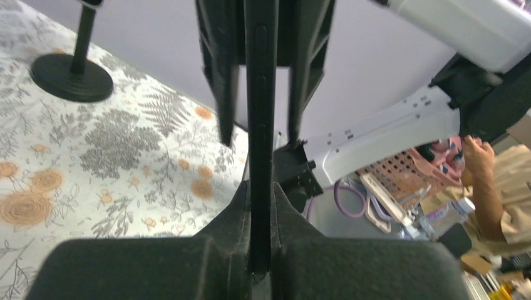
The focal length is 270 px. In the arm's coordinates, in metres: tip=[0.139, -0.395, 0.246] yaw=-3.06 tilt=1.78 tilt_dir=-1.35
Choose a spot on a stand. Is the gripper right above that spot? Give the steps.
Stand: pixel (67, 75)
Where the gripper would land: below the picture
Gap right in the picture ≈ -0.242 m
Gap up in the picture ≈ 0.312 m
Picture right, in the arm's axes = (cos(yaw), sin(yaw)) = (cos(-3.06), sin(-3.06)) = (-0.997, -0.082)
Picture up, in the arm's axes = (-sin(yaw), cos(yaw)) = (0.082, -0.997)
Move = gap right × picture right + gap up × picture up = -0.242 × (-0.997, -0.082) + 0.312 × (0.082, -0.997) = (0.267, -0.291) m
Goal = tip + move = (0.139, -0.395) + (0.267, -0.291) = (0.406, -0.686) m
Length of the move = √(0.267² + (-0.291)²) = 0.395 m
Lined up (within 0.02 m)? 0.395 ≥ 0.02, so no
